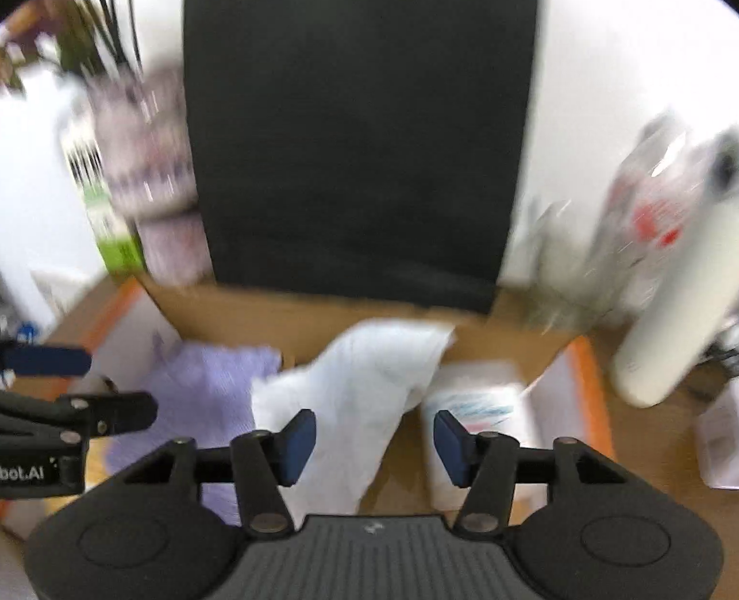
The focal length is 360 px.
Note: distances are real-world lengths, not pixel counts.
> Measure how far the spot at pixel 521,305 and the spot at pixel 401,362 are from each other.
18.3 cm
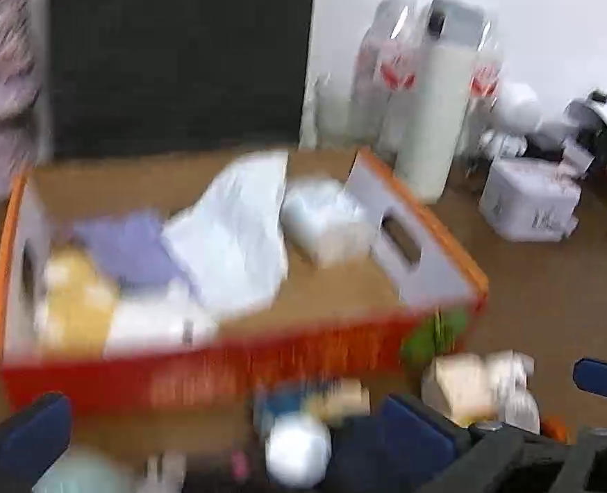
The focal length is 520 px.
> Measure how far the spot at pixel 553,108 and the spot at pixel 136,448 are from each other.
76.7 cm
